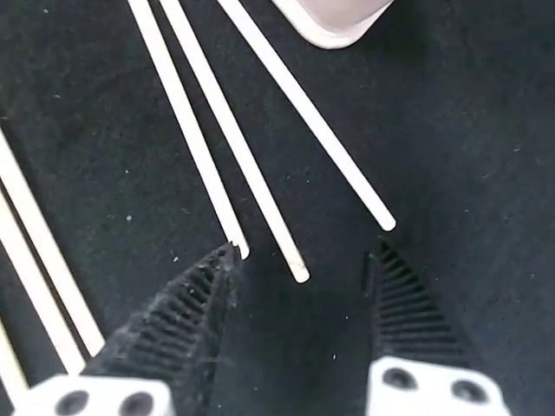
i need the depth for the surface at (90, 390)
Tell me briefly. From the viewpoint of this photo, the surface at (90, 390) is 7.3cm away.
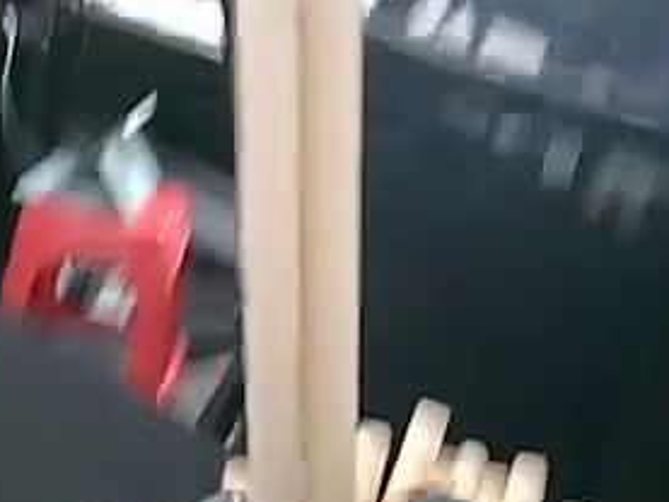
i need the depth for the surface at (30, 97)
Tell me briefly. From the viewpoint of this photo, the surface at (30, 97) is 158.4cm away.
